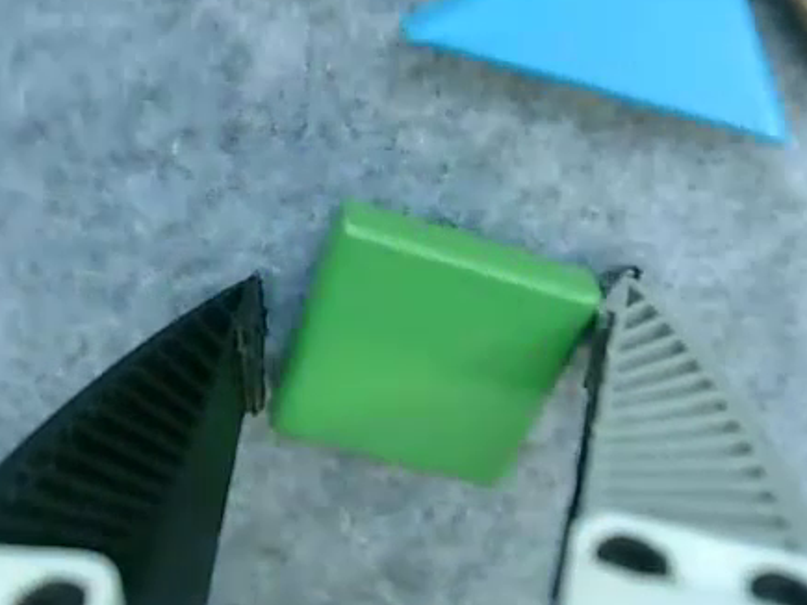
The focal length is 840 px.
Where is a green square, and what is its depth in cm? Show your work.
Position in the image: (440, 333)
Edge pixels: (307, 310), (550, 389)
Span in pixels = √((550 - 307)² + (389 - 310)²) = 256 px
Physical span ≈ 3.4 cm
Distance from the camera = focal length × physical span / span in pixels = 840 × 3.4 / 256 = 11.2 cm
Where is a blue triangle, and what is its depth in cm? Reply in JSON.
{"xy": [629, 8], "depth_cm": 9.0}
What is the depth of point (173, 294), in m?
0.12
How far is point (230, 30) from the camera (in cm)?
10.1
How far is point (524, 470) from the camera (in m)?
0.13
